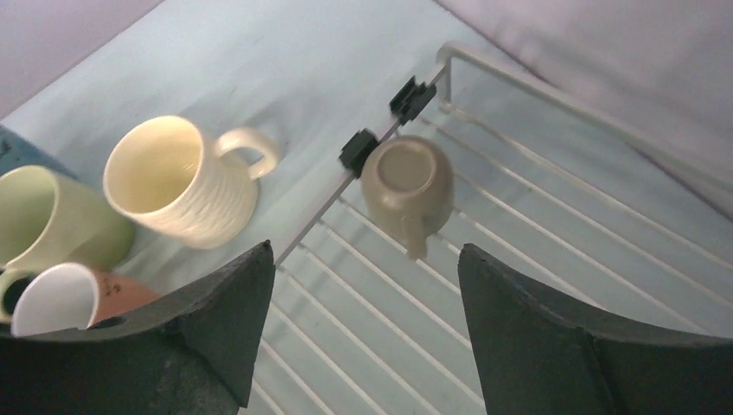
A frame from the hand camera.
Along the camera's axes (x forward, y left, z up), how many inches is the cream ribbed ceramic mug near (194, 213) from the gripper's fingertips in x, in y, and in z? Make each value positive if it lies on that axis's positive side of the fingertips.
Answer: (5.9, 5.5, 0.5)
